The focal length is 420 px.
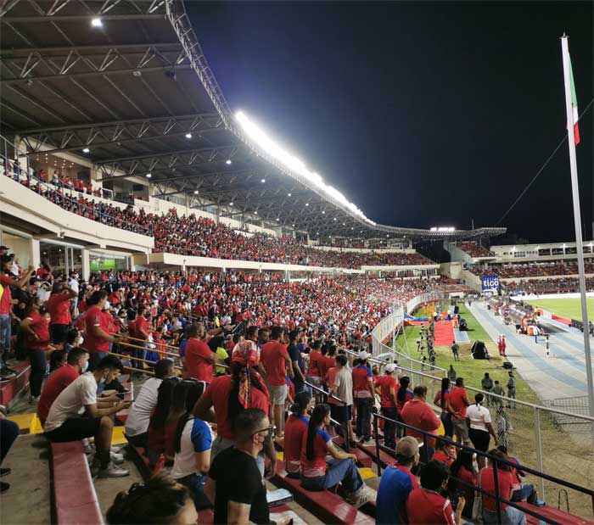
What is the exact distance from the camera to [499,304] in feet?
152

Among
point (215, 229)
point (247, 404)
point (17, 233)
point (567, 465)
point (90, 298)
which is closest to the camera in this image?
point (247, 404)

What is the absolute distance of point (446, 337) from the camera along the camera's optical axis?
30.1 m

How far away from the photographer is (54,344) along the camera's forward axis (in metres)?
7.49

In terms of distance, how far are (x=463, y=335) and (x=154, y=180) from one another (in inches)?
1064

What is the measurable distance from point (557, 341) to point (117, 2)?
30.3 meters

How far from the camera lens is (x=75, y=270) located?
2062 cm

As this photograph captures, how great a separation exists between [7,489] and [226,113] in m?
22.7

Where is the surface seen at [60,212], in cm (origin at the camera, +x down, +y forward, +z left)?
(-204, 1705, 965)

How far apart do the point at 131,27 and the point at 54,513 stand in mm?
16400

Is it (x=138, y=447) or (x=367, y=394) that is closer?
(x=138, y=447)

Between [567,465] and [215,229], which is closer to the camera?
[567,465]

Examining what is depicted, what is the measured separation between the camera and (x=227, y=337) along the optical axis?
1190cm

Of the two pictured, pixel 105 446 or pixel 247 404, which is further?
pixel 105 446

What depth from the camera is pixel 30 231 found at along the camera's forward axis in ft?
54.2

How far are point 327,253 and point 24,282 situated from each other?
5807cm

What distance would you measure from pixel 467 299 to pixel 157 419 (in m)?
62.8

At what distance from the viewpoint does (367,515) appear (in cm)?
425

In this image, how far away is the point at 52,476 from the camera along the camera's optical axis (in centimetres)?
430

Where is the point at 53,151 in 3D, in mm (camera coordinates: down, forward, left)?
(-5857, 22000, 12809)

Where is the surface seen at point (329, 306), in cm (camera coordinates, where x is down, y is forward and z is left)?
(347, 3288, -257)

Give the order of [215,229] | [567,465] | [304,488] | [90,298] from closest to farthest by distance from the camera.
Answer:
[304,488] < [90,298] < [567,465] < [215,229]

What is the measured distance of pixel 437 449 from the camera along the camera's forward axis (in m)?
6.10
